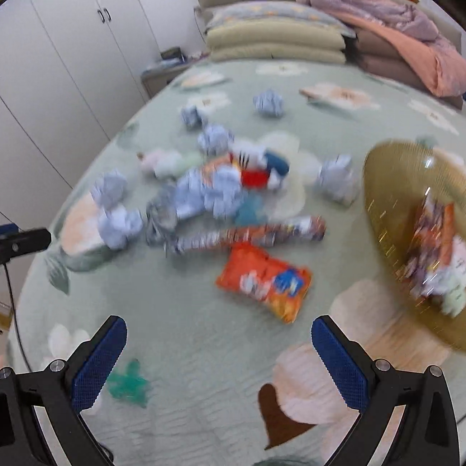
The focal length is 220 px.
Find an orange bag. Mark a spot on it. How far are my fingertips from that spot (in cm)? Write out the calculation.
Where the fingertips would meet: pixel (219, 315), depth ≈ 12.9 cm
Orange bag: pixel (277, 284), depth ≈ 19.0 cm
Forward = object depth - fingertip depth = 19.0 - 12.9 = 6.1 cm
Right of the fingertips ≈ 5.3 cm
Down from the fingertips ≈ -1.0 cm
Straight-line distance = sqrt(forward^2 + right^2 + down^2) = sqrt(6.1^2 + 5.3^2 + (-1.0)^2) = 8.1 cm
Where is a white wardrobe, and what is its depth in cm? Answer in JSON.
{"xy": [46, 128], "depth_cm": 70.8}
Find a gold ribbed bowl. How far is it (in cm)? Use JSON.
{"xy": [399, 170], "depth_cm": 19.3}
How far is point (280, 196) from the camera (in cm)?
26.7
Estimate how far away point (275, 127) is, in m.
0.347
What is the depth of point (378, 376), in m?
0.054
